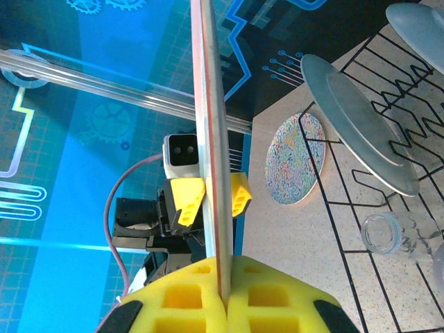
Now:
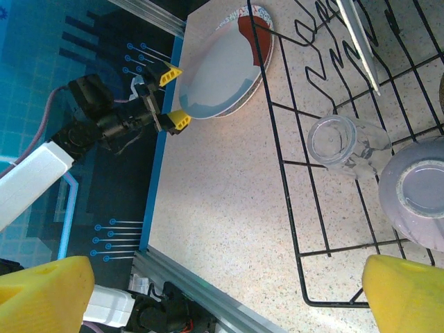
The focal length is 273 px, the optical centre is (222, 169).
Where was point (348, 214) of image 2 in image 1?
[419, 296]
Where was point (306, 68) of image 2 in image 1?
[353, 170]
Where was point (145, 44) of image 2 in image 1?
hidden
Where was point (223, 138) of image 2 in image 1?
[294, 222]
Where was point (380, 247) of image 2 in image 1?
out of view
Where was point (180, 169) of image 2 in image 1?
[259, 249]
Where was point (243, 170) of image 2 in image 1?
[315, 251]
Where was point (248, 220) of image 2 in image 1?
hidden
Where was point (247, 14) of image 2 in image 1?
[301, 118]
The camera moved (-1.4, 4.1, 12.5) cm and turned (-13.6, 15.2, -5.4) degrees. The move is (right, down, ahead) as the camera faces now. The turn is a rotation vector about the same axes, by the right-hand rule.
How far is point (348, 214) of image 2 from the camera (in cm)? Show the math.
Same point in image 1: (419, 296)
Lens distortion: small
Corrected for the turn = (419, 296) rotated by (13.6, -15.2, 5.4) degrees = (308, 224)
Disparity in x = 308 - 348 = -40 px
Pixels from centre = 308 - 222 = 86 px
Depth = (focal length × move right - pixels from centre × move ahead) / disparity = (273 × (-1.4) - 86 × 12.5) / (-40) = (-382.2 - 1075) / (-40) = -1457.2 / (-40) = 36.4 cm
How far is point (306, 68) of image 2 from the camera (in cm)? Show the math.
Same point in image 1: (353, 170)
Lens distortion: small
Corrected for the turn = (353, 170) rotated by (13.6, -15.2, 5.4) degrees = (276, 115)
Disparity in y = 115 - 68 = 47 px
Pixels from centre = 115 - 169 = -54 px
Depth = (focal length × move down - pixels from centre × move ahead) / disparity = (273 × 4.1 - (-54) × 12.5) / 47 = (1119.3 - (-675)) / 47 = 1794.3 / 47 = 38.2 cm
